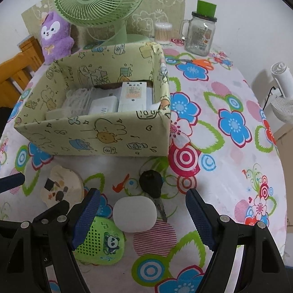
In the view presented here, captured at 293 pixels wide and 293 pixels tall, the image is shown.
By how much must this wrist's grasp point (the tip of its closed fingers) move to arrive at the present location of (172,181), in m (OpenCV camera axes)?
(0.040, 0.005, 0.062)

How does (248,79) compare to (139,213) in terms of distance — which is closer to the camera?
(139,213)

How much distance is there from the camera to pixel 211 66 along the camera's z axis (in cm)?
31.7

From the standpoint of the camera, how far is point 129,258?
142 millimetres

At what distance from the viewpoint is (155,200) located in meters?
0.177

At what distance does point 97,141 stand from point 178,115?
0.491ft

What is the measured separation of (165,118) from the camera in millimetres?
118

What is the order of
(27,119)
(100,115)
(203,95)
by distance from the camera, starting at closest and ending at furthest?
(100,115) < (27,119) < (203,95)

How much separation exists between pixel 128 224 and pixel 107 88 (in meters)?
0.246

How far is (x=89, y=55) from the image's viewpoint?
0.187 meters

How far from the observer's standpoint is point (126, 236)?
157 millimetres

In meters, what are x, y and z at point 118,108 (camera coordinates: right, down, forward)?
(-0.042, -0.059, 0.207)

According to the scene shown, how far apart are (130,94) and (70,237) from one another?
21.4 cm

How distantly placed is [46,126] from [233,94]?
0.363 m

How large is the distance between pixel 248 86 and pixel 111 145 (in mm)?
398

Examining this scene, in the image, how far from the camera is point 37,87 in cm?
15.3

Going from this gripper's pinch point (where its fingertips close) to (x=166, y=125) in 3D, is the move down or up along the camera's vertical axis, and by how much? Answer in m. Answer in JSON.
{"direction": "up", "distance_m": 0.063}

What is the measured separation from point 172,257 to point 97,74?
322mm

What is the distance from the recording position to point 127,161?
20.3 centimetres

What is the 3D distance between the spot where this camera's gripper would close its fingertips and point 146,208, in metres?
0.046

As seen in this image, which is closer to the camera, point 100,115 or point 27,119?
point 100,115

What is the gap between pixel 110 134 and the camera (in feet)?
0.453

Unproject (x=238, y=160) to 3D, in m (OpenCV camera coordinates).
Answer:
(0.158, 0.022, 0.200)

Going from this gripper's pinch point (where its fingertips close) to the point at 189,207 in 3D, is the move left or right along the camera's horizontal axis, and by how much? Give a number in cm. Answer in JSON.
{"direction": "right", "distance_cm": 3.9}

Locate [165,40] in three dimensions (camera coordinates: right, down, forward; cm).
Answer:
(6.4, -35.2, 35.9)

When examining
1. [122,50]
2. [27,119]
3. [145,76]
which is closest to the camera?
[27,119]

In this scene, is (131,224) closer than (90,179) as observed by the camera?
Yes
